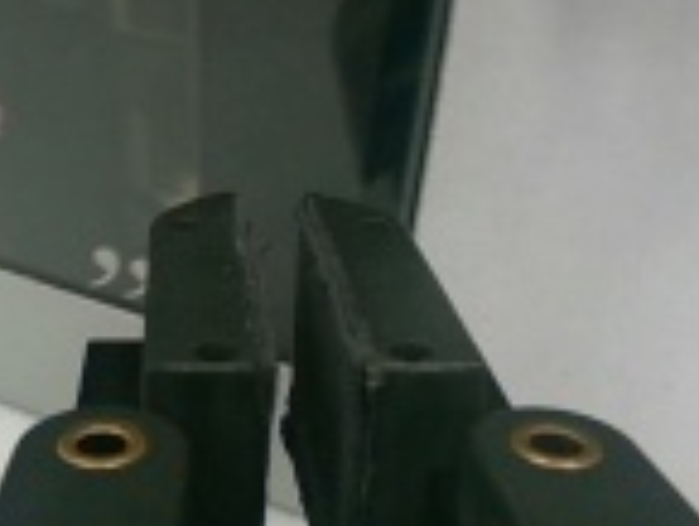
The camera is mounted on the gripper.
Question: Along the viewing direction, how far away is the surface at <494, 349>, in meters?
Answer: Around 0.17 m.

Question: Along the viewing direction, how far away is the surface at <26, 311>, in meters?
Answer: Around 0.15 m.

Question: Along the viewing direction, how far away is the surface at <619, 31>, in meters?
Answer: Around 0.22 m.

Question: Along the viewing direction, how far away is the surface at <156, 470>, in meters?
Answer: Around 0.07 m.

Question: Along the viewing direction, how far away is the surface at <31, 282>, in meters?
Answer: Around 0.15 m.

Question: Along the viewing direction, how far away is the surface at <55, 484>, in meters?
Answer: Around 0.07 m.

